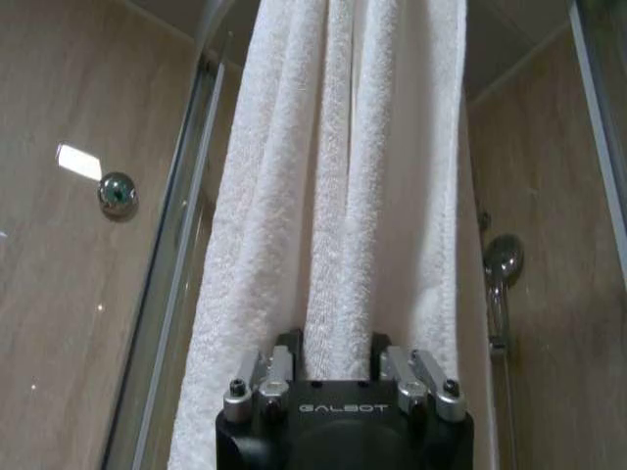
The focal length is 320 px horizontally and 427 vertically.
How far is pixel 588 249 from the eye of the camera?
719 mm

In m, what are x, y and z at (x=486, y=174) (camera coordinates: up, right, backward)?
(0.147, 0.519, -0.976)

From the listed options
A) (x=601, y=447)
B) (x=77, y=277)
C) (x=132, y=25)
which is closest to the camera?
(x=601, y=447)

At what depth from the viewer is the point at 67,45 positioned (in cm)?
87.0

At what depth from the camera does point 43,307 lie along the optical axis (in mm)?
724

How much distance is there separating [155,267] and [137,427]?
6.28 inches

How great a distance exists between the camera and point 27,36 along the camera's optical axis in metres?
0.838

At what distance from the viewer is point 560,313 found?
73.5cm

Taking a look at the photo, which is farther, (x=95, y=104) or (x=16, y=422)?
(x=95, y=104)

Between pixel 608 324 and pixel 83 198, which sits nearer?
pixel 608 324

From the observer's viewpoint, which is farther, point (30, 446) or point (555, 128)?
point (555, 128)

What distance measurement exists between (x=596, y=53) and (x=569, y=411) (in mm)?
574

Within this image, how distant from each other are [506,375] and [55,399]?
104.0 cm

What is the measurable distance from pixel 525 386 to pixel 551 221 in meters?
0.307

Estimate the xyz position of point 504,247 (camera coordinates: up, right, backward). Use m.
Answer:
(-0.017, 0.522, -0.888)

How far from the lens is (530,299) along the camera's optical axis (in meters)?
0.800

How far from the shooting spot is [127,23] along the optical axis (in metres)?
0.956

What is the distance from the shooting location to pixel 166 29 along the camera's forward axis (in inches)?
39.36

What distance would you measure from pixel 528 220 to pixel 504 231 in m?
0.066

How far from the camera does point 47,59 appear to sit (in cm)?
84.3

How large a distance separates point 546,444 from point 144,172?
109.9 cm

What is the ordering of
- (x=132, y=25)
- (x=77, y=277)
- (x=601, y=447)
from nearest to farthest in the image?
(x=601, y=447)
(x=77, y=277)
(x=132, y=25)

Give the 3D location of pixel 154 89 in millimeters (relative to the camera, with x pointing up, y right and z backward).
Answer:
(330, -476, -943)
